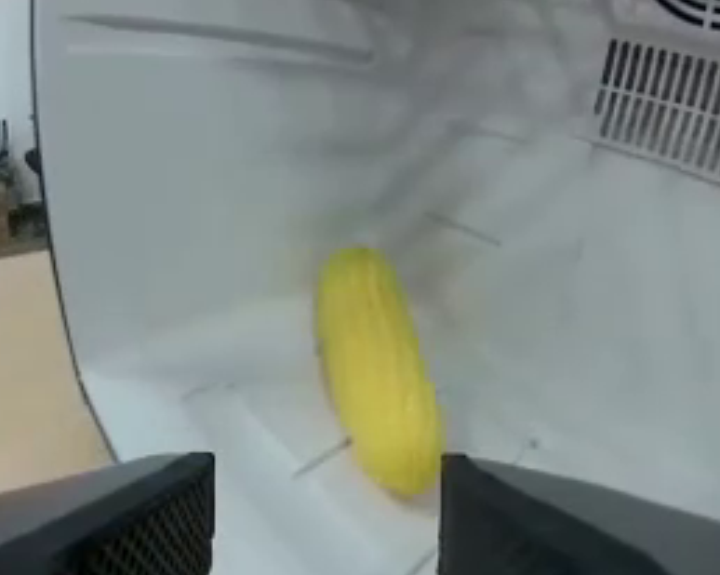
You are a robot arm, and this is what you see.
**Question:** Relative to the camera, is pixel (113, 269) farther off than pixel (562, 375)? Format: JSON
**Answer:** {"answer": false}

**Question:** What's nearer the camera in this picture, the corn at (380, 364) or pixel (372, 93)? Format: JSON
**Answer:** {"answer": "corn at (380, 364)"}

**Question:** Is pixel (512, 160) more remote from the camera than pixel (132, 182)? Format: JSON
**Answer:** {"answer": true}

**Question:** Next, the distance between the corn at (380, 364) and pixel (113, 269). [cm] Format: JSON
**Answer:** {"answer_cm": 13.8}

